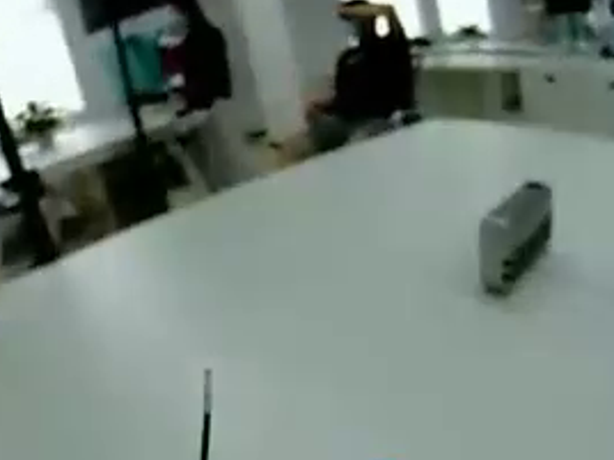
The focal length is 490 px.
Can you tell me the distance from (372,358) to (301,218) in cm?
32.2

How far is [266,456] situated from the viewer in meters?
0.275

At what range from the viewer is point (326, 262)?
520 mm

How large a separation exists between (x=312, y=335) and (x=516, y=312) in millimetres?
176

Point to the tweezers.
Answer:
(205,440)

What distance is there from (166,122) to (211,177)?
0.389 m

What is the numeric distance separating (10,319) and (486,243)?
52.5 centimetres

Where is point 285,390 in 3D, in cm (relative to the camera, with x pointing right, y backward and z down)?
(-1.3, -33.3, 11.3)

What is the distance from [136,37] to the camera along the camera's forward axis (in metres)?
1.748

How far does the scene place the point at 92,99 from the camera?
3.693 meters

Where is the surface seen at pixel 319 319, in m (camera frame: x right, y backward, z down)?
(0.012, -0.415, 0.076)

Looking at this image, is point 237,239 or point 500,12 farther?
point 500,12

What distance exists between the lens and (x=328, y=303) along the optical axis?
0.438m

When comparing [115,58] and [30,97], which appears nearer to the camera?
[115,58]

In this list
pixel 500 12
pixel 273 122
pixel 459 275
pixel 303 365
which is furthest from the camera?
pixel 500 12

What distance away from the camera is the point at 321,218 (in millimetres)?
640

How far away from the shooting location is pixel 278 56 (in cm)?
377.7

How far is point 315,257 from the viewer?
534 mm
